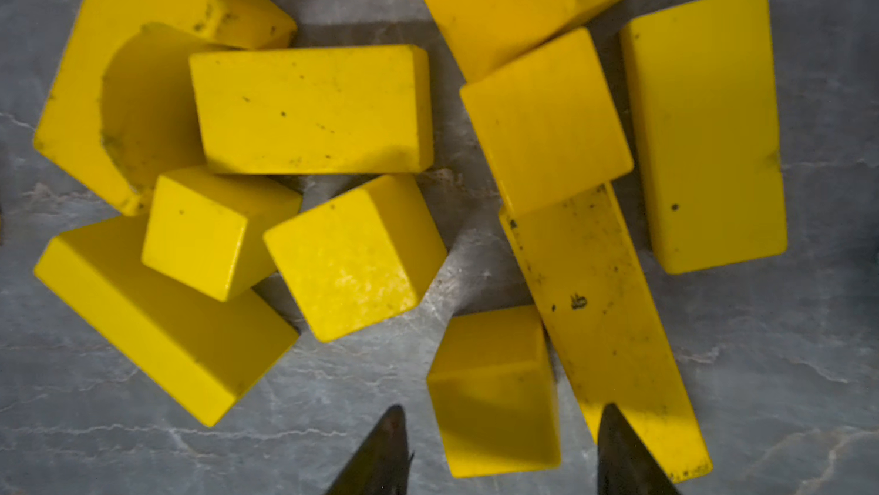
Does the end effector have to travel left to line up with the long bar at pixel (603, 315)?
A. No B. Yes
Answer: A
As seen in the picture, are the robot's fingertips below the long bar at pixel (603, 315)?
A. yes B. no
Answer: A
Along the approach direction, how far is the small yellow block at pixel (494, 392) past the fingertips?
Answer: 0.7 cm
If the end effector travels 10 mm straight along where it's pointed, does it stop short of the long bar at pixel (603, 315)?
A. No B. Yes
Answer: B
